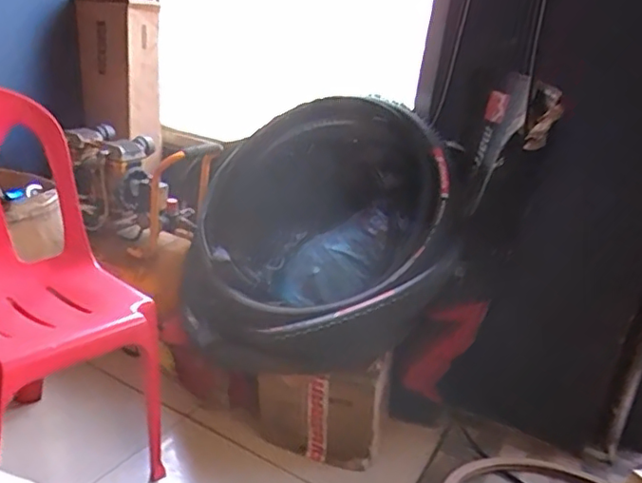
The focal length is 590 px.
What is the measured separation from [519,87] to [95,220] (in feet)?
3.838

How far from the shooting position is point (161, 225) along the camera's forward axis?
5.345 ft

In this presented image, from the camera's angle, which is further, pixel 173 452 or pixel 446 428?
pixel 446 428

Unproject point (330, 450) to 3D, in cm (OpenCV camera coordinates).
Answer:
(2.2, 50.1, 142.1)

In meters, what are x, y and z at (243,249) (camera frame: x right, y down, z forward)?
(-0.223, 0.023, 1.702)

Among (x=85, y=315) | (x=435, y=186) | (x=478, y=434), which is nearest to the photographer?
(x=85, y=315)

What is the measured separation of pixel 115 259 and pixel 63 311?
45.4 centimetres

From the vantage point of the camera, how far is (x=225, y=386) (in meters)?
1.542

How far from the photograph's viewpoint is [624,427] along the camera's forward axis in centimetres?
149.9

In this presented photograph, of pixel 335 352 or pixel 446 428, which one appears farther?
pixel 446 428

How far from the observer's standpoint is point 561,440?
5.379 feet

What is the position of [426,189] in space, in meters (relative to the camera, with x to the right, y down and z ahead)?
(0.243, -0.119, 1.355)

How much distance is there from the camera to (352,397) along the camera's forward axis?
137.0cm

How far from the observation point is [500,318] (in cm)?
157.7

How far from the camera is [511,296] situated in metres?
1.497

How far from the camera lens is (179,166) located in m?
1.769

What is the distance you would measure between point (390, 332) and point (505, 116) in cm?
56.3

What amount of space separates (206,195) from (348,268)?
0.508 metres

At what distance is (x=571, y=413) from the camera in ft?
5.199

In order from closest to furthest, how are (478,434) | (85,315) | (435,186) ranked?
(85,315), (435,186), (478,434)

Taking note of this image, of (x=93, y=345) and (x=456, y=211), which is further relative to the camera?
(x=456, y=211)

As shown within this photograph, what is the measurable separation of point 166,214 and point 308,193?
15.22 inches

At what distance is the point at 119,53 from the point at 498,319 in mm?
1354
